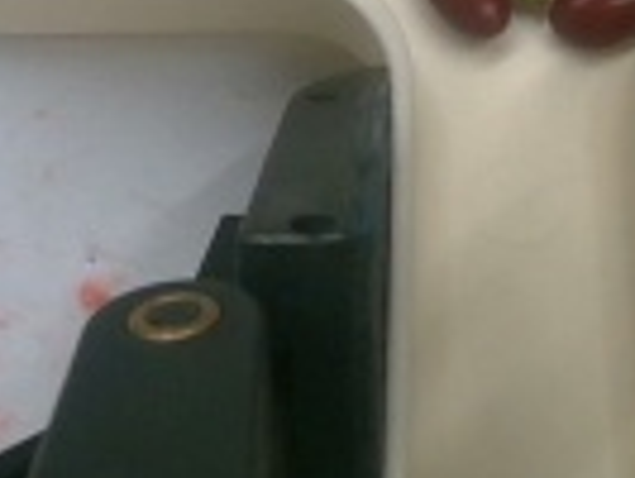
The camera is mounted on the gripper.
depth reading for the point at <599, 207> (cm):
10.4
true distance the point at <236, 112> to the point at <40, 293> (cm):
2.9
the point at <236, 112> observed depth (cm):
12.1
